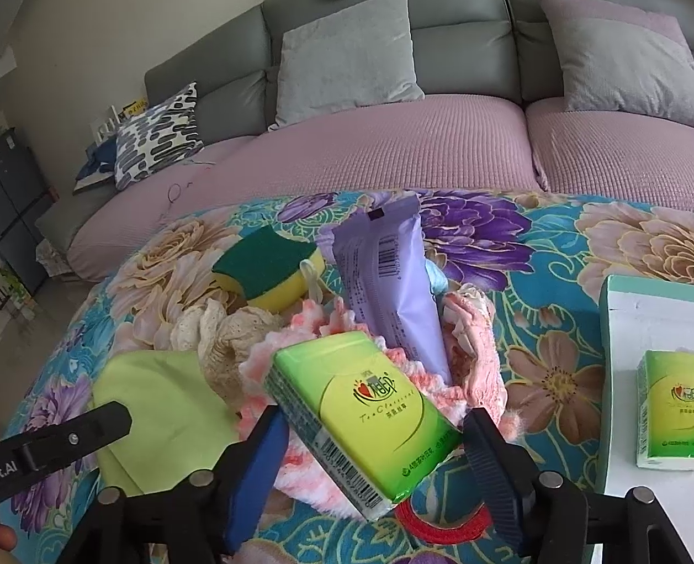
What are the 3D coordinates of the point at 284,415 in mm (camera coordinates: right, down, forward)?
(-22, 44, 107)

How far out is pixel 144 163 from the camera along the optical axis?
0.998m

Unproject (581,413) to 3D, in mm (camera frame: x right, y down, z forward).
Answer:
(126, 68, 141)

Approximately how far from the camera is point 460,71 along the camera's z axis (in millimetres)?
705

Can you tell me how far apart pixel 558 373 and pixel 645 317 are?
8.1cm

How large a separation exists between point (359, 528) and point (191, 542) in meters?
0.120

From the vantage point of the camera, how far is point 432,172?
0.403 metres

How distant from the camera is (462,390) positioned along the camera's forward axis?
0.138m

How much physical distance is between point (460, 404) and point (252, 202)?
428 millimetres

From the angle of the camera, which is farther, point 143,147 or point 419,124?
point 143,147

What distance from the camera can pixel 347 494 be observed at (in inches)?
3.48

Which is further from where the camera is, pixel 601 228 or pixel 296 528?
pixel 601 228

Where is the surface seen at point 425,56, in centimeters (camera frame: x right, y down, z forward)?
(18.3, -58.3, 71.3)

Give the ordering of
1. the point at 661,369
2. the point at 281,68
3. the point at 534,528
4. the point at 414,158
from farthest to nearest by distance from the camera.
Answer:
the point at 281,68 > the point at 414,158 > the point at 661,369 > the point at 534,528

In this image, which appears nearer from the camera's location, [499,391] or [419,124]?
[499,391]

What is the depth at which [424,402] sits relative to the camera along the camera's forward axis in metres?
0.107

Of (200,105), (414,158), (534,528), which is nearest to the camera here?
(534,528)

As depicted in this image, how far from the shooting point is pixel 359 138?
0.545 meters

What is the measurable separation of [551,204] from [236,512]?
34.0cm

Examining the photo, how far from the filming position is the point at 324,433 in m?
0.093

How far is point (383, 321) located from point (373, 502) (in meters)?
0.085

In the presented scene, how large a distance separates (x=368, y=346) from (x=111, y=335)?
35.6cm

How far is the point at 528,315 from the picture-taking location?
19.9 centimetres
